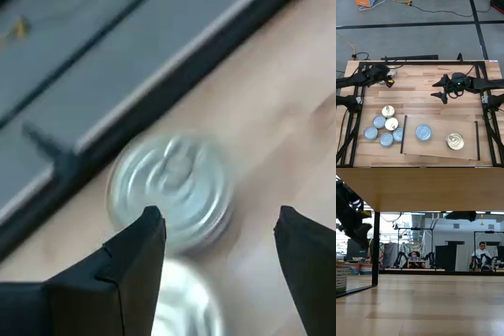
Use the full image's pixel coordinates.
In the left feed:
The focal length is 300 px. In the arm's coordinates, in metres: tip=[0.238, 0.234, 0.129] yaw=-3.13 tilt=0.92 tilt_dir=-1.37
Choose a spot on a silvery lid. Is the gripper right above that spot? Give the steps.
Silvery lid: at (169, 186)
Where the gripper would land: (248, 283)
Error right in the picture ≈ -0.041 m
Error up in the picture ≈ 0.053 m
Picture right, in the arm's axes = (cos(yaw), sin(yaw)) = (cos(-3.13), sin(-3.13)) = (-1.000, -0.012)
Picture up, in the arm's axes = (-sin(yaw), cos(yaw)) = (0.012, -1.000)
Move = error right · picture right + error up · picture up = -0.041 · (-1.000, -0.012) + 0.053 · (0.012, -1.000) = (0.042, -0.053) m
Target = tip + move = (0.238, 0.234) + (0.042, -0.053) = (0.280, 0.181) m
Distance to move = √(0.042² + (-0.053)²) = 0.068 m
Lined up (within 0.02 m)? 0.068 ≥ 0.02, so no
